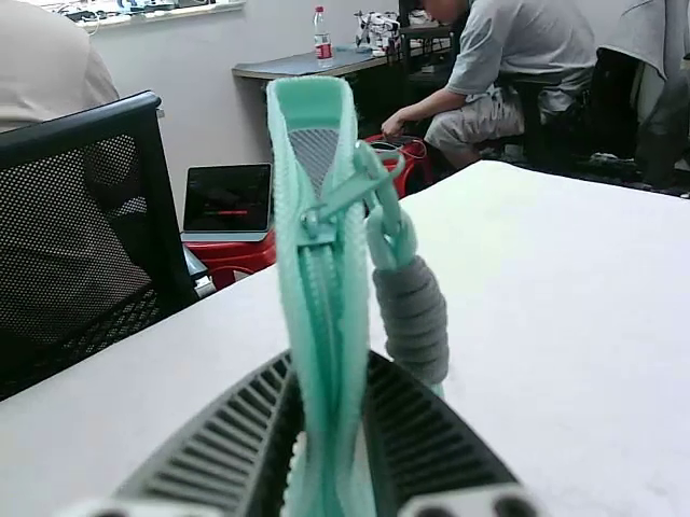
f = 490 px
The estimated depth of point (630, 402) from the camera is 30.2 cm.
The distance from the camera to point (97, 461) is 32.0 cm.
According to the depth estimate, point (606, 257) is 44.0 cm from the camera.
